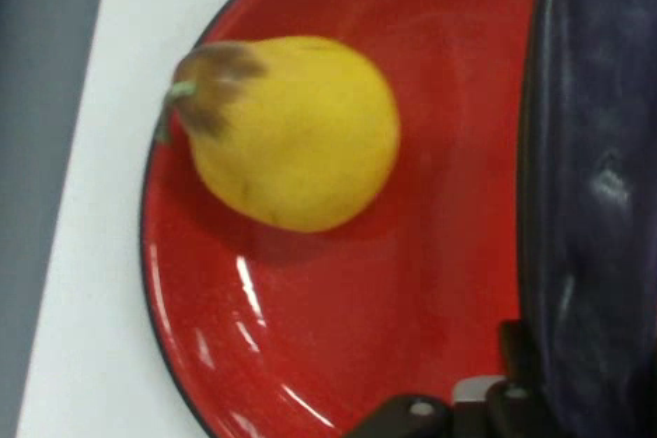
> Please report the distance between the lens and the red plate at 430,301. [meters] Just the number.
0.335
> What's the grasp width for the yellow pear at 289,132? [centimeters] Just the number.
8.1
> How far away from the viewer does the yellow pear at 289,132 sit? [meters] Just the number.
0.278
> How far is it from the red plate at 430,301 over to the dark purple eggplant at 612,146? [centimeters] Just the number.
18.9
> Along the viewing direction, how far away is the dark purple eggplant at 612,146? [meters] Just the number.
0.156
